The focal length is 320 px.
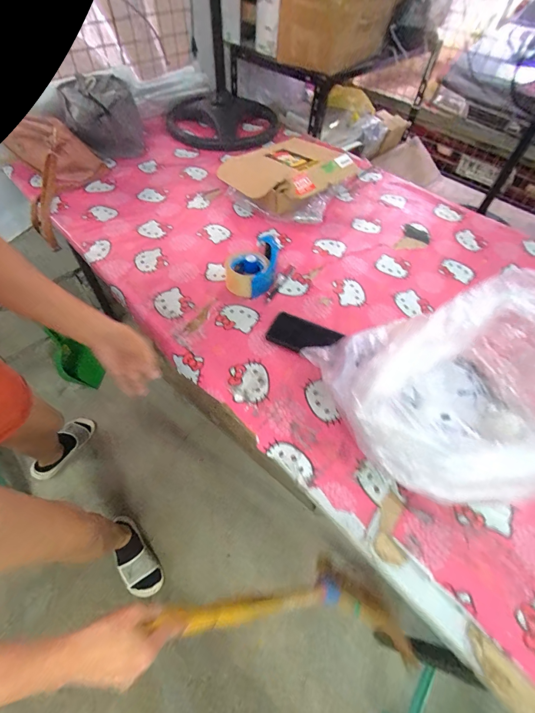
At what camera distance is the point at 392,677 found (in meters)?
0.95

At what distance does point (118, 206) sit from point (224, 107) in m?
0.71

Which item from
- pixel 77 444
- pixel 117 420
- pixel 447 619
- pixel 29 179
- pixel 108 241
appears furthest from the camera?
pixel 117 420

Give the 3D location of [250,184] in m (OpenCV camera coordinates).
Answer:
(-0.054, -0.539, 1.005)

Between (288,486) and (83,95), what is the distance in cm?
138.8

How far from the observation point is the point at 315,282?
73.5 cm

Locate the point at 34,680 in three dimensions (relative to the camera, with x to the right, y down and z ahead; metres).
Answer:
(-0.213, 0.297, 0.294)

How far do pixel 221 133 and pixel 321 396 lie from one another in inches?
46.13

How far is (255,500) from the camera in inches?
46.87

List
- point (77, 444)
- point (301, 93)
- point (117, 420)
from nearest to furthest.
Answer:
point (77, 444) < point (117, 420) < point (301, 93)

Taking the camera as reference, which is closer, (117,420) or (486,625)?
(486,625)

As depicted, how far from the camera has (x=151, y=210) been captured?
90.6cm

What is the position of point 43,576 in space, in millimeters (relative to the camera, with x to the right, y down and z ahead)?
(-747, 732, 1070)

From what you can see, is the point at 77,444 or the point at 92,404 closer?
the point at 77,444

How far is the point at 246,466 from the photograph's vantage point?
1260 millimetres

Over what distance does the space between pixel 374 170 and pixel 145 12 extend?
1.07m

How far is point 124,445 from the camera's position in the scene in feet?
4.30

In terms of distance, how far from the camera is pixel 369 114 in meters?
1.67

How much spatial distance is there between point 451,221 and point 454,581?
3.004 feet

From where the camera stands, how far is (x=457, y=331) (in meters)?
0.35

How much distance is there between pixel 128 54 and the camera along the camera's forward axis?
3.813 feet

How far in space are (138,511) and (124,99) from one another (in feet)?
4.49
